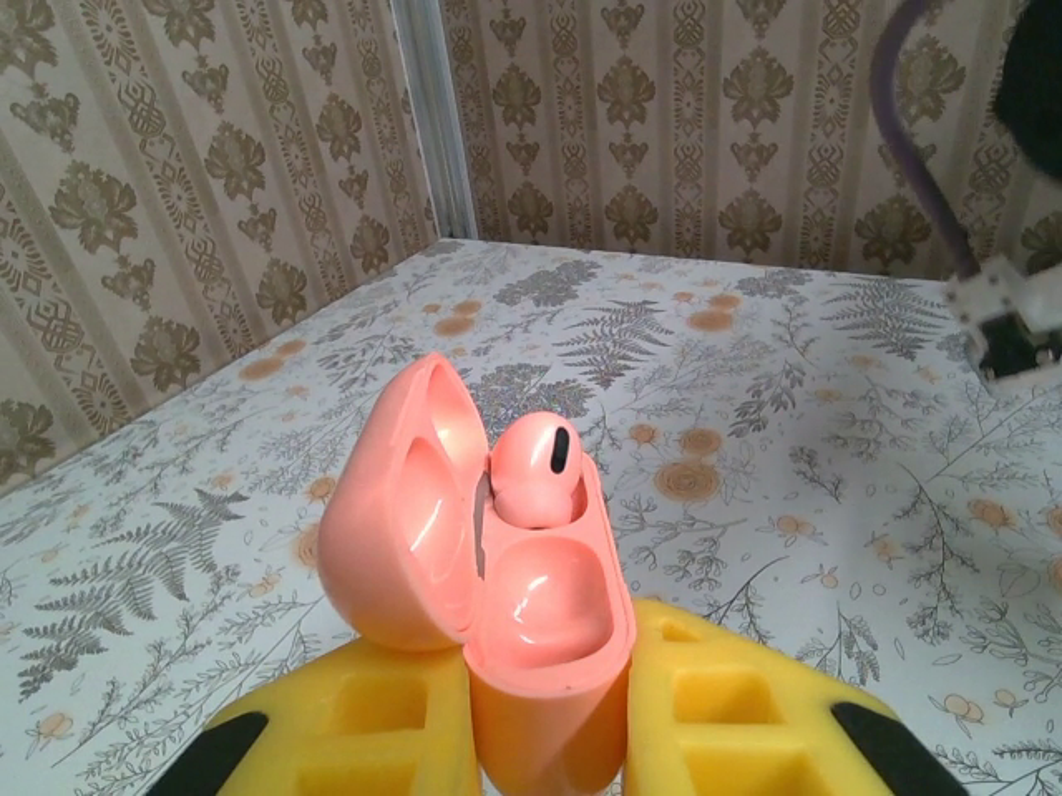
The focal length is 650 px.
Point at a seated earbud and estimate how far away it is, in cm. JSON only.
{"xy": [533, 470], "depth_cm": 10.0}
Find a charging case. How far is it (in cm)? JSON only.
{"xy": [548, 664], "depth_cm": 7.9}
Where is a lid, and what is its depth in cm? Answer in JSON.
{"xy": [397, 516], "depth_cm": 6.8}
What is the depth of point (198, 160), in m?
0.591
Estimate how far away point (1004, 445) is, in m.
0.392
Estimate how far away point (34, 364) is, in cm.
50.7
